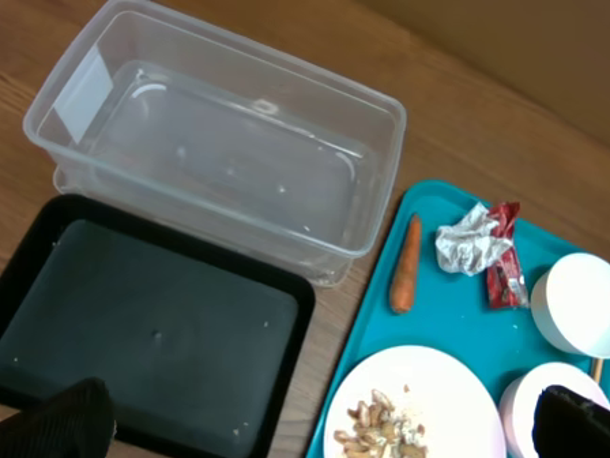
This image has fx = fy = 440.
Input: What is the camera-frame offset (left/right, up/down, forward/back) of the carrot seen at (x=410, y=256) relative to the black tray seen at (x=125, y=304)? Answer in cm.
Output: right: 28.8, up: 4.5 and forward: 6.9
Input: From the camera's perspective, does the hand sit right or left of the plate seen at (x=435, y=390)?
Output: left
Input: To be placed on the plate seen at (x=435, y=390), does the carrot seen at (x=410, y=256) have to go down or up in the frame?
Output: down
